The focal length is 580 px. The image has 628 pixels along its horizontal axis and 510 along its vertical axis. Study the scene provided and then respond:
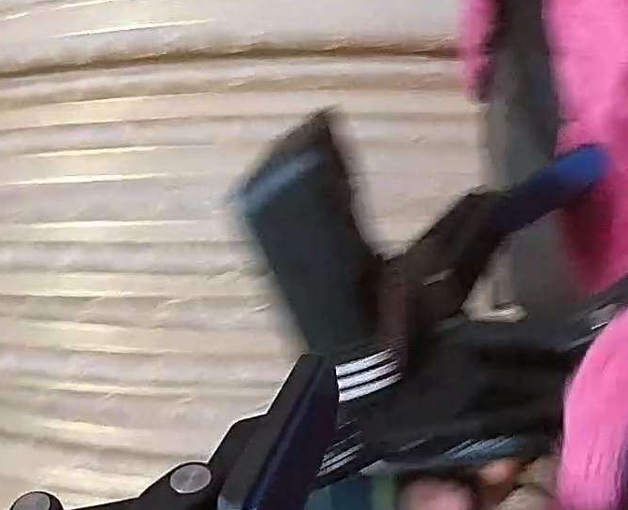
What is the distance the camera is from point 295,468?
3.87 inches

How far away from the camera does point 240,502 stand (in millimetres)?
82

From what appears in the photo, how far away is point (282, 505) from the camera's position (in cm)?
9.0

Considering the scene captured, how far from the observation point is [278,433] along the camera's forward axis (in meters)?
0.10

